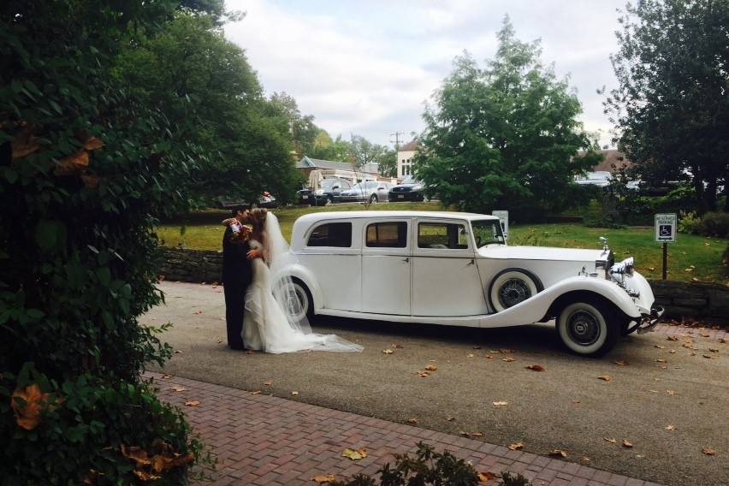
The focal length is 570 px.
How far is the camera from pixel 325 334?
8.64 metres

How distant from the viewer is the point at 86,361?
2.90 metres

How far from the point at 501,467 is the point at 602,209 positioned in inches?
758

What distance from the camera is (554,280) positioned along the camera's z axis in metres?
7.66

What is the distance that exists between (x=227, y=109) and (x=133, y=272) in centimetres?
2494

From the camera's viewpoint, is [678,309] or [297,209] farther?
[297,209]

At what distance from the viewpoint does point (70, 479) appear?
2.50m

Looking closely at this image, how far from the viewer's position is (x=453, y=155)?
21688mm

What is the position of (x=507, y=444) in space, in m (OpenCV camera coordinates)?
(1.15, 1.62, 4.57)

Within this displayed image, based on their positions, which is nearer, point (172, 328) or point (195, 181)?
point (195, 181)

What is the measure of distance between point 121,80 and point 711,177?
2201cm

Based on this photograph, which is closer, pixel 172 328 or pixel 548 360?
pixel 548 360

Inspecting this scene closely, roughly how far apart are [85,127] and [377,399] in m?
4.02

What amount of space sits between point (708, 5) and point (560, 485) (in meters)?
21.3

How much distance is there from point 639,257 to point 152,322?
10.2 meters

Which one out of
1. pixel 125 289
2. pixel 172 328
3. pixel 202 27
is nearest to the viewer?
pixel 125 289

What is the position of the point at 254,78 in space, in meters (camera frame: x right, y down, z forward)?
(-5.41, -8.11, 27.97)

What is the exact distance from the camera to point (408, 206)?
95.9ft

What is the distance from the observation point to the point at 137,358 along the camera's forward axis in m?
3.33

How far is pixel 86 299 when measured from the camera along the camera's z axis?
8.45 ft

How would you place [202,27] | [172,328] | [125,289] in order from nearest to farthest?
[125,289] → [172,328] → [202,27]

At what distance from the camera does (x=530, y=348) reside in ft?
25.6

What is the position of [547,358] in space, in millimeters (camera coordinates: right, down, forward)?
(2325, 1476, 7230)
